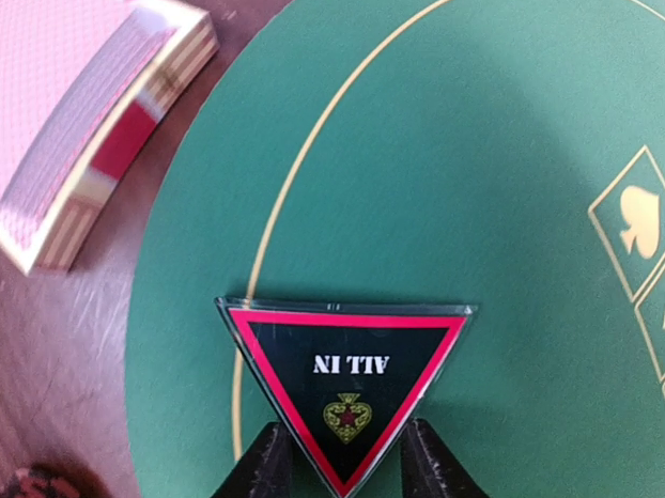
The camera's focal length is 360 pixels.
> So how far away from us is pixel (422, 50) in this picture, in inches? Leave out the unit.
4.3
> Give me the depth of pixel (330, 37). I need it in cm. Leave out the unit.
10.7
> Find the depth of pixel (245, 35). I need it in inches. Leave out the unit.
4.2
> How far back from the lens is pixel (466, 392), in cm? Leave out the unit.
9.9
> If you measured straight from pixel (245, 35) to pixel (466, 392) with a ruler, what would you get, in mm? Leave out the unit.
136
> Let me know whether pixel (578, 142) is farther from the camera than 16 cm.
no
